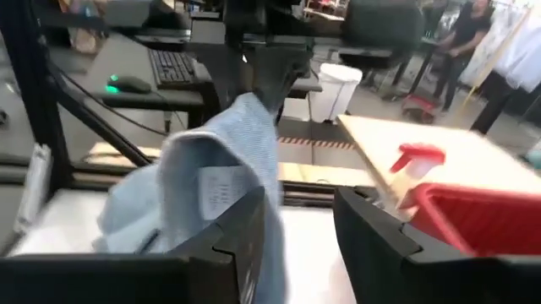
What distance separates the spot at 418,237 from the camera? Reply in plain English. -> The distance between the lens and the spot at 418,237 is 6.6 centimeters.
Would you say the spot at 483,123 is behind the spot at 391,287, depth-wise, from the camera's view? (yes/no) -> yes
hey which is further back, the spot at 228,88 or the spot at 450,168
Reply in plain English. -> Of the spot at 228,88 and the spot at 450,168, the one with the larger depth is the spot at 450,168.
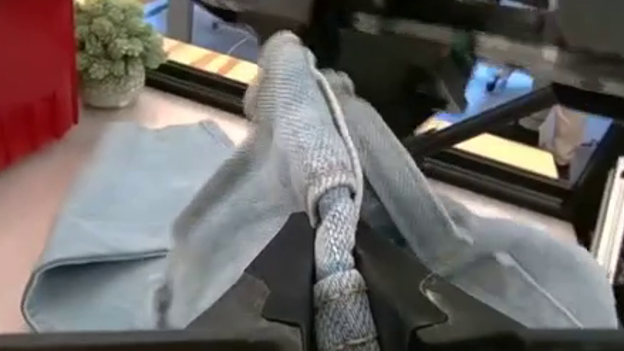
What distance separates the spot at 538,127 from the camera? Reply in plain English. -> The distance between the lens and the spot at 538,127 is 234.4 centimeters.
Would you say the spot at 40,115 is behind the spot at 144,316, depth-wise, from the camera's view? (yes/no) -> yes
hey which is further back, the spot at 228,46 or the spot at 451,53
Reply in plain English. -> Of the spot at 228,46 and the spot at 451,53, the one with the larger depth is the spot at 228,46.
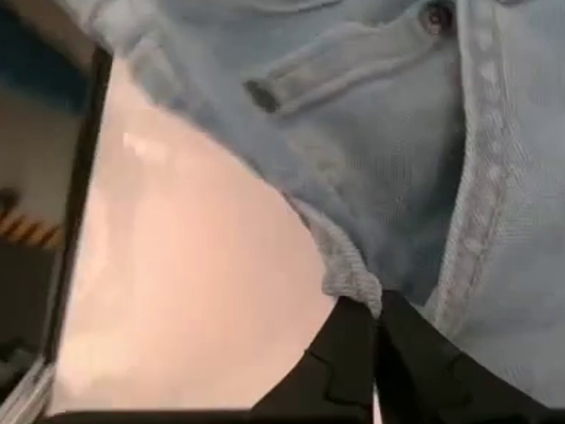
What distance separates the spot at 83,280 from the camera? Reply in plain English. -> The distance between the lens and the spot at 83,280 is 40.1 centimeters.
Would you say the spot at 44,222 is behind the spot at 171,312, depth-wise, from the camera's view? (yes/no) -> yes
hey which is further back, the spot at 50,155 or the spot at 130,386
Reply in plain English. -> Of the spot at 50,155 and the spot at 130,386, the one with the larger depth is the spot at 50,155.
